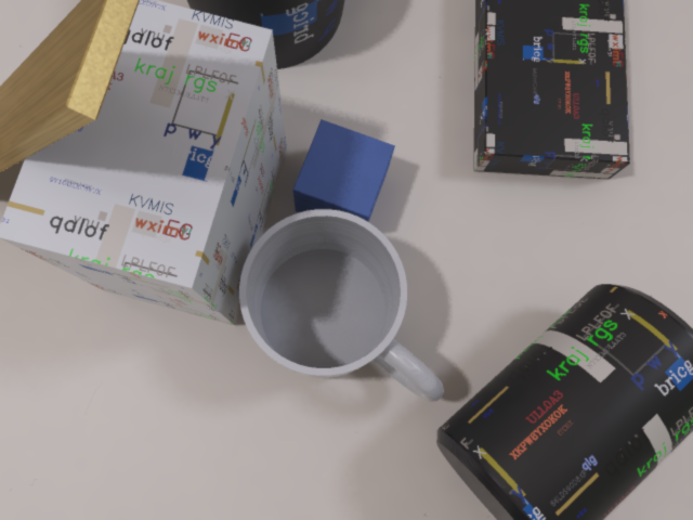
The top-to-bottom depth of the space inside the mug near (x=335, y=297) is 6 cm.
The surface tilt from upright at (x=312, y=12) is 3 degrees.
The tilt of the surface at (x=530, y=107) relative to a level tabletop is 0 degrees.
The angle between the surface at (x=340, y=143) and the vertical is 90 degrees.
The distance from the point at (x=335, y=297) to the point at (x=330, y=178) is 6 cm.
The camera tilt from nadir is 12 degrees.
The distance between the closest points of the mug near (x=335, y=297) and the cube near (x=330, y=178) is 1 cm.
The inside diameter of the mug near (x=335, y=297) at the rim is 7 cm.
